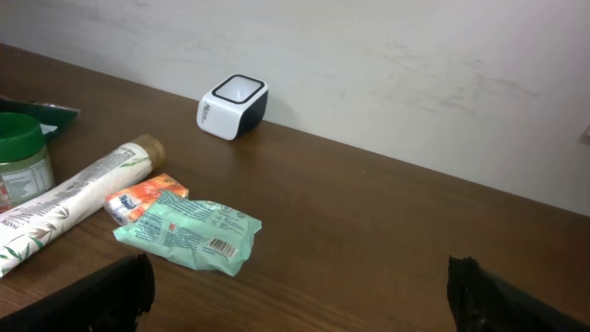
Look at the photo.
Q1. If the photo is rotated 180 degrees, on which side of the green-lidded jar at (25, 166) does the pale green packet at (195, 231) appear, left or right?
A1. Left.

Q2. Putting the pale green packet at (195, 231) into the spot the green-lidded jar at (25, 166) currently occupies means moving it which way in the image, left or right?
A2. Left.

